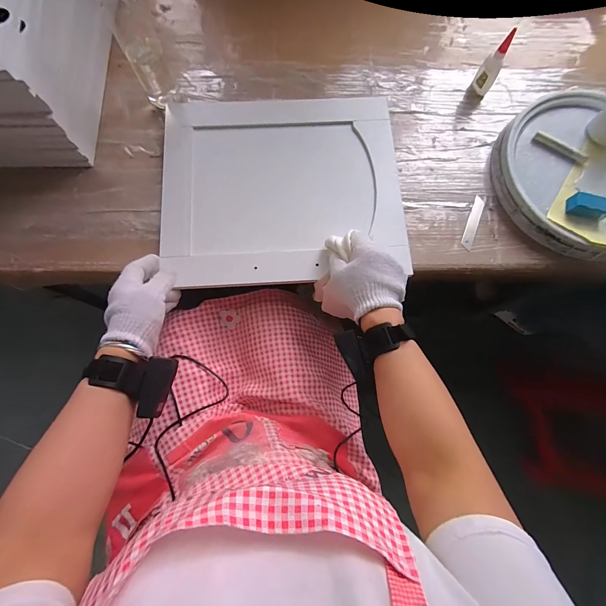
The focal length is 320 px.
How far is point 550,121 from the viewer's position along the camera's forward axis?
55.2cm

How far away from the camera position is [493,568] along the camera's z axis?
0.22 meters

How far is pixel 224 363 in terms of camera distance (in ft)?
1.75

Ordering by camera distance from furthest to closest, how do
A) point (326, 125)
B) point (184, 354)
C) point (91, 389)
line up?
point (326, 125), point (184, 354), point (91, 389)

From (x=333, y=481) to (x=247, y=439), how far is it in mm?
198

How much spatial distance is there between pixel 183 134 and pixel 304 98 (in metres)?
0.23

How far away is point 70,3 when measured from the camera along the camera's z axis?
1.610 ft

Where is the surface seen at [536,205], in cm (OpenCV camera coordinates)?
(38.0, -15.9, 51.7)

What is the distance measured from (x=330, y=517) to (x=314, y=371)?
0.31 meters

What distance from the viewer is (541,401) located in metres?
1.17

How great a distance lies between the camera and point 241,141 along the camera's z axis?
558mm

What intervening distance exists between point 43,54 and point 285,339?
0.52 m

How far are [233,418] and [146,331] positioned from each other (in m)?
0.19

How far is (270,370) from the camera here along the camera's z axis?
1.662 ft

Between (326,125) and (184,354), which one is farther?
(326,125)

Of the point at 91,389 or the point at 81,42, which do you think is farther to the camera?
the point at 81,42

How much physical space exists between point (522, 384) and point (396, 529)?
4.155 ft

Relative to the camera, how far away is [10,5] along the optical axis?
393 millimetres

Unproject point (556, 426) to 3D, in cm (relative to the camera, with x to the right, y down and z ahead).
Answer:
(90.2, 44.2, 113.0)

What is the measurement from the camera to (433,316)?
1386 millimetres

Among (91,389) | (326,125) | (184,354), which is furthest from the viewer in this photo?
(326,125)

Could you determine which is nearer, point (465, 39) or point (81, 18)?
point (81, 18)

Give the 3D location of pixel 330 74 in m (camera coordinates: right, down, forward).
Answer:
(0.051, -0.429, 0.595)
